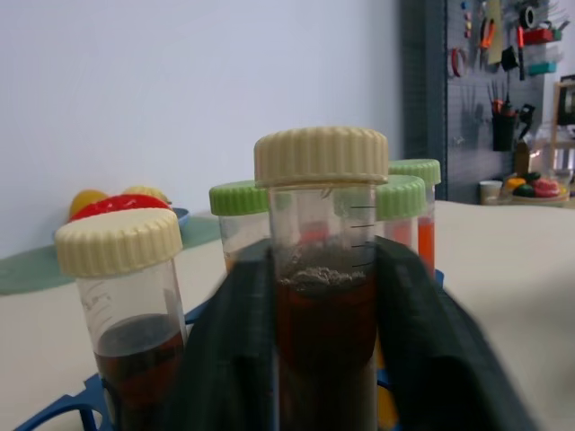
How much depth separates the spot at (x=407, y=206) from the spot at (x=480, y=21)?
[a] 2.125 meters [b] 1.121 meters

b

How much depth separates the spot at (x=384, y=291) from the spot at (x=108, y=241)?
[a] 0.007 meters [b] 0.023 meters [c] 0.012 meters [d] 0.004 meters

b

How much depth separates the spot at (x=521, y=405) from the spot at (x=138, y=202)?
[a] 0.237 meters [b] 0.164 meters [c] 0.342 meters [d] 0.495 meters

d

Checking: how far is the spot at (x=341, y=142) from my camera right now?
[a] 0.153 meters [b] 0.076 meters

b

How far apart are the spot at (x=138, y=202) and the spot at (x=108, y=241) in real space, point to point?
[a] 0.929 meters [b] 0.480 meters [c] 1.799 meters

b

Can you measure the spot at (x=384, y=291) to the spot at (x=480, y=21)?
[a] 1.533 meters [b] 0.790 meters

a

